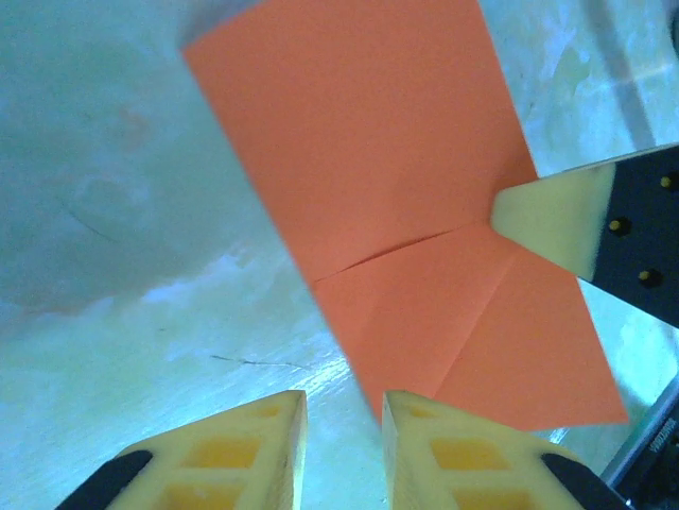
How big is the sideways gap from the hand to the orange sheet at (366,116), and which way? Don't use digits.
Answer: Seven millimetres right.
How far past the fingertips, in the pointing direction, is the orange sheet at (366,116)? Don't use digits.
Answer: Eighty-nine millimetres.
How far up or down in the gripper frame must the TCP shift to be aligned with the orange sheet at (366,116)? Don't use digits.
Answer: Forty-two millimetres up.
